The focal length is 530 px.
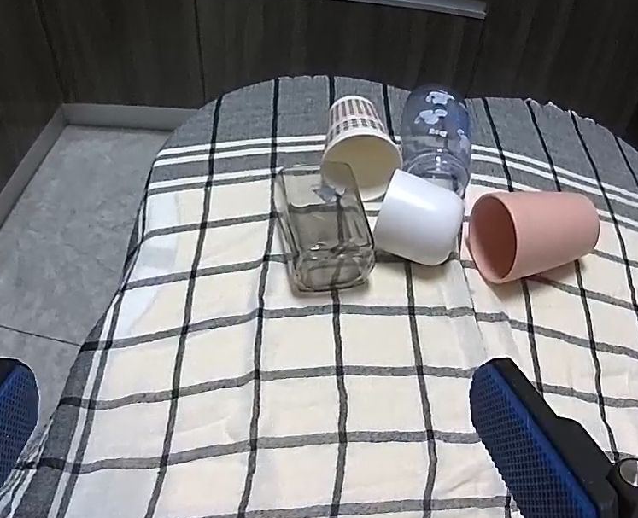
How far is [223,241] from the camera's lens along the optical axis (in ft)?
1.475

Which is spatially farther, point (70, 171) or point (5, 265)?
point (70, 171)

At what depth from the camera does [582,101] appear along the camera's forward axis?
106.9cm

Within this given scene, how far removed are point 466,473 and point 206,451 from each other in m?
0.180

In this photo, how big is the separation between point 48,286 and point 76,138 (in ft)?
1.567

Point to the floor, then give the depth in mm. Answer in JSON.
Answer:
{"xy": [55, 232], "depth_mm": 1055}

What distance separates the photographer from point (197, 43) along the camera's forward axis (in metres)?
1.055

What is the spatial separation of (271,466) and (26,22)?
3.586ft

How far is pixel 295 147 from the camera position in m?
0.533

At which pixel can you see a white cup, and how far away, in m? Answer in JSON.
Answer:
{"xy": [421, 216], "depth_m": 0.410}

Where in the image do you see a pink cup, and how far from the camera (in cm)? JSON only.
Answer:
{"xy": [532, 234], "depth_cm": 39.6}

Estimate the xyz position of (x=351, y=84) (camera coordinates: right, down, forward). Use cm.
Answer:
(4.3, -21.2, 61.5)

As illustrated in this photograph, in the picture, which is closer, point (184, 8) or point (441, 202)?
point (441, 202)

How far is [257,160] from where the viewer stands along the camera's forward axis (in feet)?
1.703

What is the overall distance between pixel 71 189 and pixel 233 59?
1.621ft

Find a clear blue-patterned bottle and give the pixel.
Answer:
(436, 132)

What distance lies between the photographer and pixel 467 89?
1092mm

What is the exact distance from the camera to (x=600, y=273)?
45.5 centimetres

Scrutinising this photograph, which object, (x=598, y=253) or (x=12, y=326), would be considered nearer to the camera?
(x=598, y=253)

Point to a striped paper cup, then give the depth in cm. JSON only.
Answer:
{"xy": [359, 146], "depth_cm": 45.3}

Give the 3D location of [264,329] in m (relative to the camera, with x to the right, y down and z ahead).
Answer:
(-0.041, 0.054, 0.398)

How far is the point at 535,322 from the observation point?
1.379 ft

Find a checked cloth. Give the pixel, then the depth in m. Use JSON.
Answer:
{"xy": [303, 487], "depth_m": 0.324}
